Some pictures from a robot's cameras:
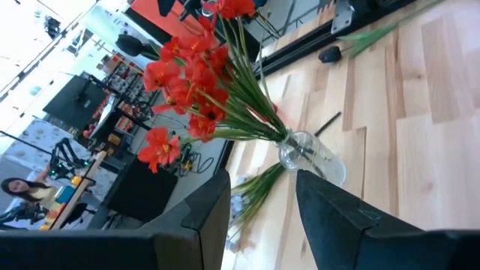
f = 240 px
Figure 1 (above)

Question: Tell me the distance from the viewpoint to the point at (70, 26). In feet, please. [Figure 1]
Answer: 15.6

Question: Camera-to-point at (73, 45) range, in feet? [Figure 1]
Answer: 15.7

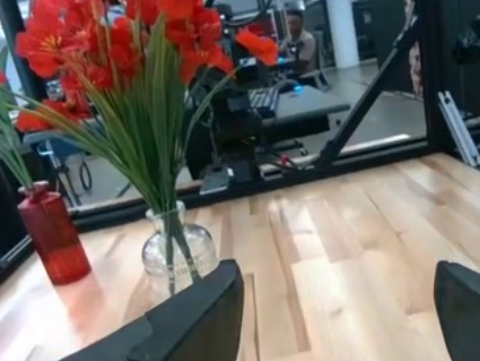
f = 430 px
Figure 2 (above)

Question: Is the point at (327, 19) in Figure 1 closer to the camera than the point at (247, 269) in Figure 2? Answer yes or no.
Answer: no

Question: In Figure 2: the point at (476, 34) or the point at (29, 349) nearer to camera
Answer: point at (29, 349)

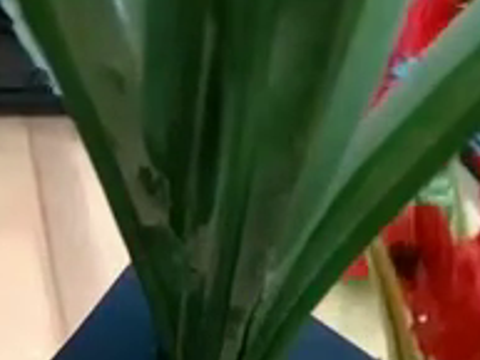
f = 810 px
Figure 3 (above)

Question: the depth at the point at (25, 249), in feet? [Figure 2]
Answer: 2.4

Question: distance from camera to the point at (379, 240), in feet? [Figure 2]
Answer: 1.6

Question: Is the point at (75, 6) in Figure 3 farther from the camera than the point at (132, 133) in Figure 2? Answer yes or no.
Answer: no

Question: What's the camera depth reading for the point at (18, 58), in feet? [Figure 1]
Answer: 13.2

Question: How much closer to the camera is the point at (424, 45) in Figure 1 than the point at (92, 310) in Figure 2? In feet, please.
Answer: 0.3

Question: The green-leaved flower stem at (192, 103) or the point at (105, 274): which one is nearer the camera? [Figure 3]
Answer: green-leaved flower stem at (192, 103)

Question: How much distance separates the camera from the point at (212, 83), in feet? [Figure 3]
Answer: 0.2

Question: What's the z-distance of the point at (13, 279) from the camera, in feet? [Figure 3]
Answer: 1.6

